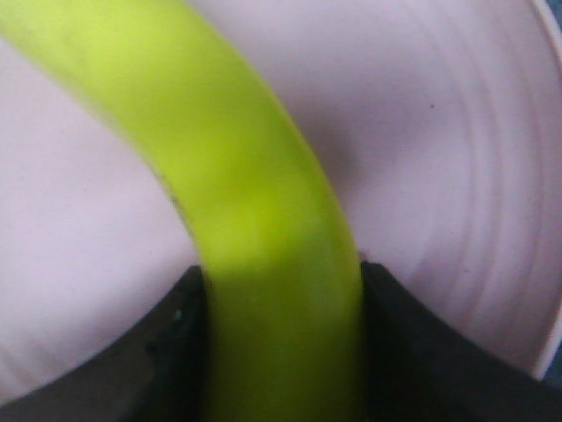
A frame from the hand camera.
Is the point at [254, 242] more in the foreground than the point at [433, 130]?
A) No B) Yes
B) Yes
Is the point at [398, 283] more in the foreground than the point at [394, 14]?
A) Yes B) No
A) Yes
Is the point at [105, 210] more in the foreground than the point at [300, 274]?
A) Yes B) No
B) No
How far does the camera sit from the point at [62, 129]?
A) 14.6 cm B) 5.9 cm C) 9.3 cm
A) 14.6 cm
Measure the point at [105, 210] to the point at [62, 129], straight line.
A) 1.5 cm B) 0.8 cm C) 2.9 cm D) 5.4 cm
C) 2.9 cm
